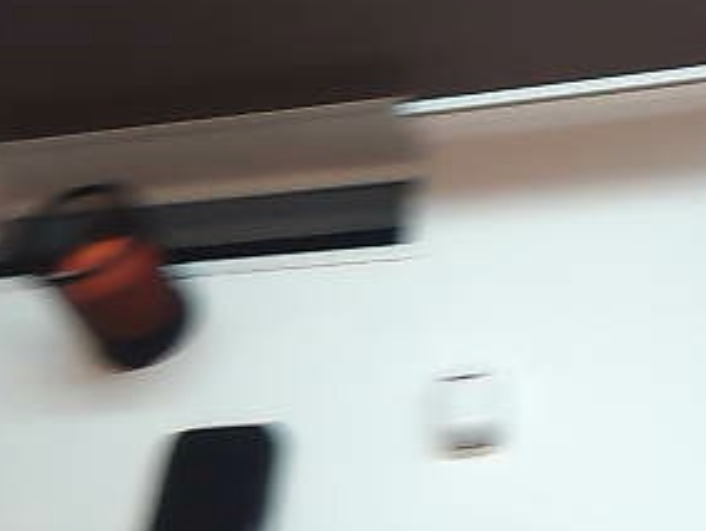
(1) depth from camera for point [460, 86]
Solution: 34.0 inches.
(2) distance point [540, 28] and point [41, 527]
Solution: 18.8 inches.
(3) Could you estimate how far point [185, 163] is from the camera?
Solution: 36.4 inches.
